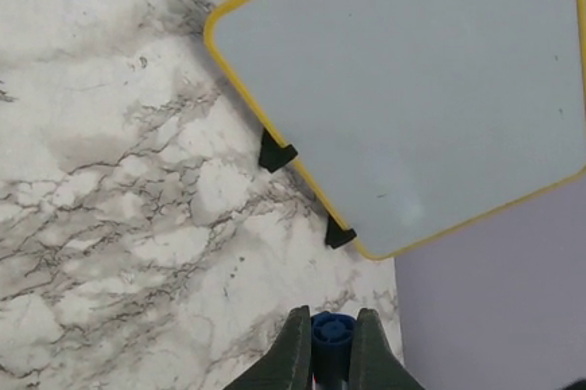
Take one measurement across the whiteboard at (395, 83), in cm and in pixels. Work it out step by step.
True size ~ 27.9 cm
Edge pixels: (273, 135), (584, 3)
Size in the image = sqrt((584 - 273)**2 + (135 - 3)**2) = 338 px
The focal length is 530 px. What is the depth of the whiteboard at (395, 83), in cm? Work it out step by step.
Distance from the camera = focal length * true size / size in the image = 530 * 27.9 / 338 = 43.7 cm
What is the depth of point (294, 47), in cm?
40.4
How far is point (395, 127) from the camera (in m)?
0.48
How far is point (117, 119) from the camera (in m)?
0.33
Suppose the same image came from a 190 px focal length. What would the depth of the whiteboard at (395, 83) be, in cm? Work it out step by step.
Distance from the camera = focal length * true size / size in the image = 190 * 27.9 / 338 = 15.7 cm
